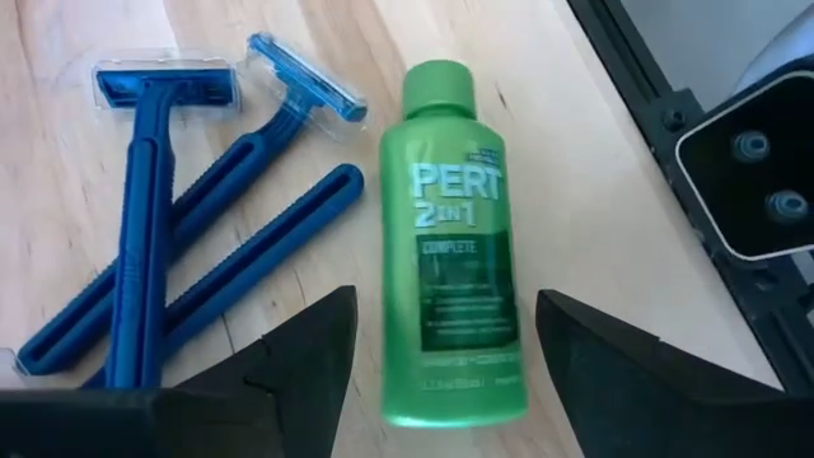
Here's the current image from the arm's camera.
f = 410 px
the black frame rail depth estimate: 5.6 inches
length (the bright green bottle): 3.8 inches
the bright green bottle aperture needed: 1.3 inches
